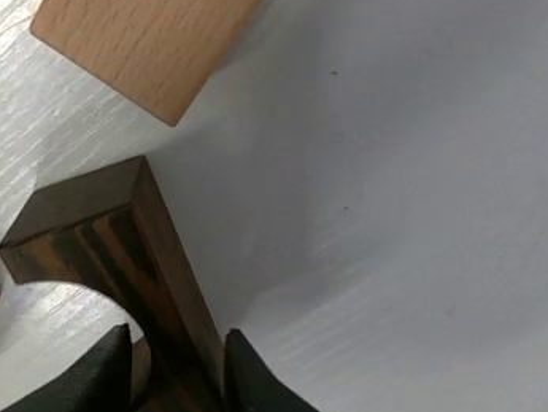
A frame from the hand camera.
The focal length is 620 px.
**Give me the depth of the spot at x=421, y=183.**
Somewhere near 150 millimetres.

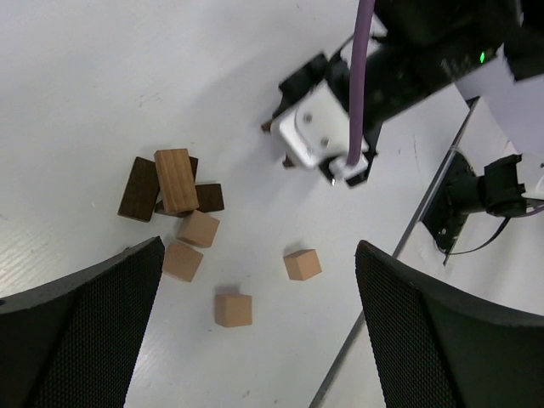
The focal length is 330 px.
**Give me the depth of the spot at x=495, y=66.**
Somewhere near 678 millimetres.

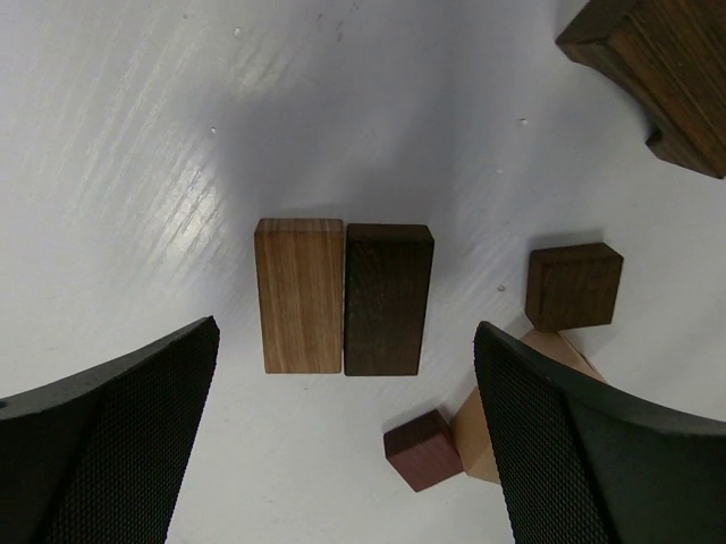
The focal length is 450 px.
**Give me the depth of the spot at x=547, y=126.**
Somewhere near 148 millimetres.

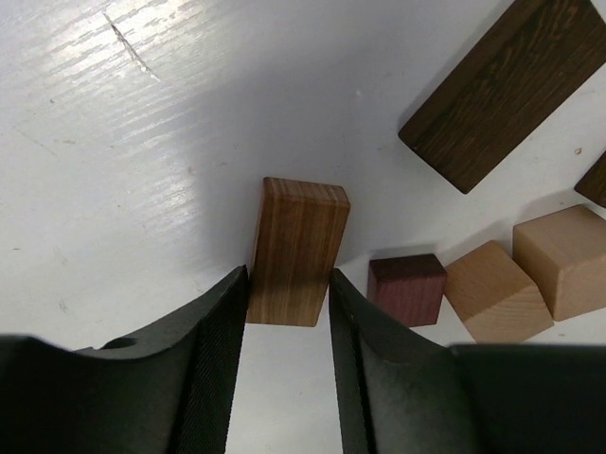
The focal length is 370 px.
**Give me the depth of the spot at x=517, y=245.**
Somewhere near 155 millimetres.

